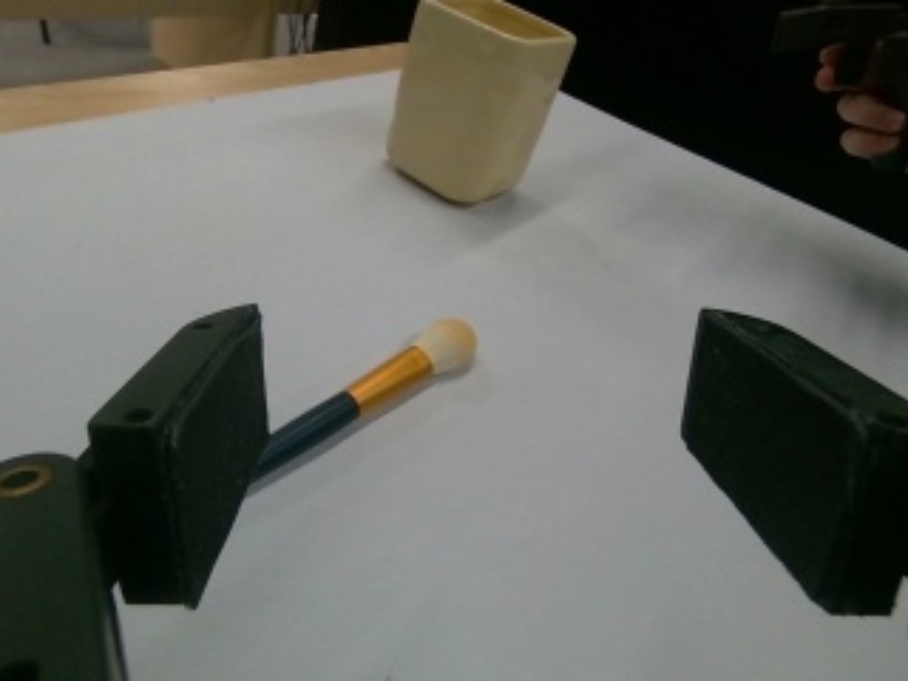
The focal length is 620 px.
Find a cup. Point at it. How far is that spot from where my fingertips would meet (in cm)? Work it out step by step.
Where the fingertips would meet: pixel (470, 375), depth ≈ 11.2 cm
Cup: pixel (486, 52), depth ≈ 35.4 cm
Forward = object depth - fingertip depth = 35.4 - 11.2 = 24.2 cm
Right of the fingertips ≈ 3.3 cm
Down from the fingertips ≈ -17.2 cm
Distance = sqrt(forward^2 + right^2 + down^2) = sqrt(24.2^2 + 3.3^2 + (-17.2)^2) = 29.9 cm
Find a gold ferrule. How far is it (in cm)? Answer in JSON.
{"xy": [407, 367], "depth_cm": 26.7}
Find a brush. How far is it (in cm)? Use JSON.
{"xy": [441, 350], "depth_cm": 27.8}
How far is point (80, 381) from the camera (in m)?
0.236
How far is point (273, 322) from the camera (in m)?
0.288
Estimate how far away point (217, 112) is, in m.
0.439
